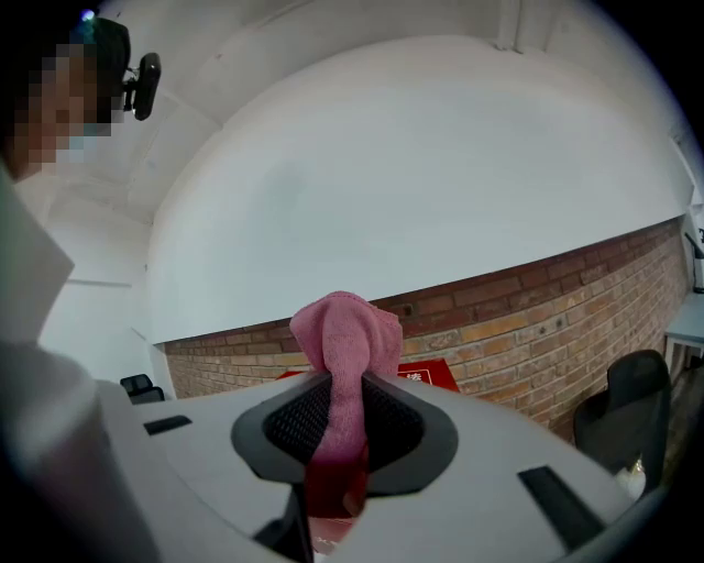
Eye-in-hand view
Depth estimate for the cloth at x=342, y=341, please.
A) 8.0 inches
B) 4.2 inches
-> B
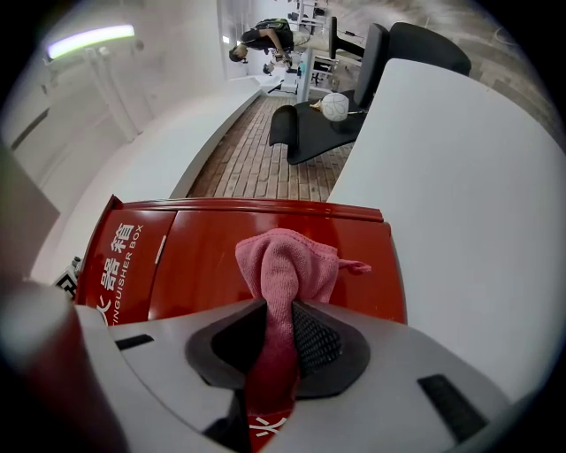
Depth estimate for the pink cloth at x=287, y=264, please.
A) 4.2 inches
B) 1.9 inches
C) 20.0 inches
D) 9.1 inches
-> A
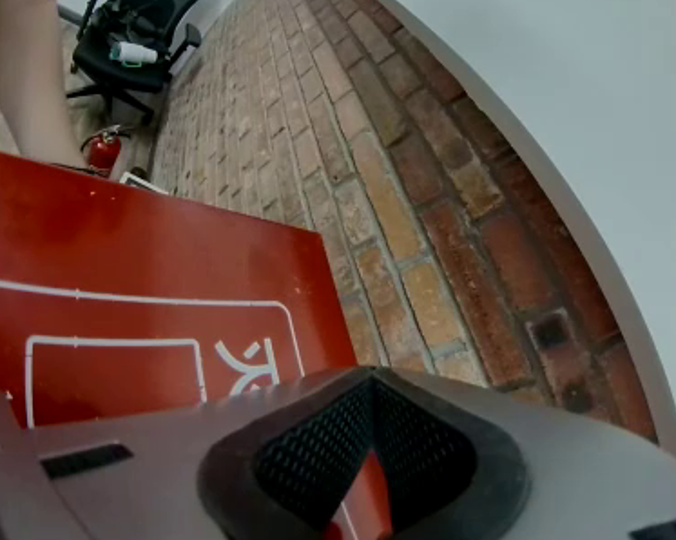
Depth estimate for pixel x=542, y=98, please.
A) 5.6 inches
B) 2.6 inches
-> A
